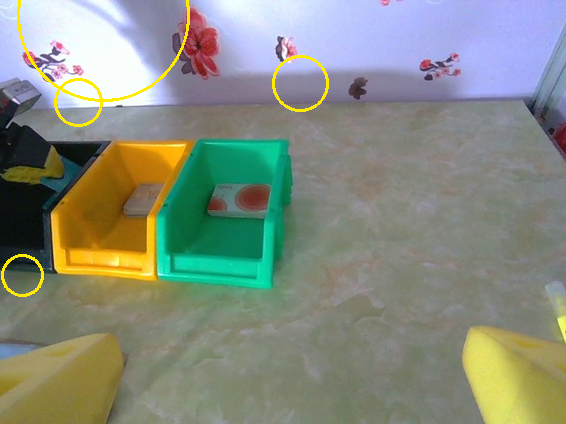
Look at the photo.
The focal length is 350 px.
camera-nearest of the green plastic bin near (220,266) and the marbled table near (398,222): green plastic bin
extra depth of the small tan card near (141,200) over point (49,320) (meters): 0.102
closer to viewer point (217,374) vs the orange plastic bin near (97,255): point (217,374)
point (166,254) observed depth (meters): 0.350
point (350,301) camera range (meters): 0.351
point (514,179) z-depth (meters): 0.457
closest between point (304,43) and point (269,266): point (269,266)
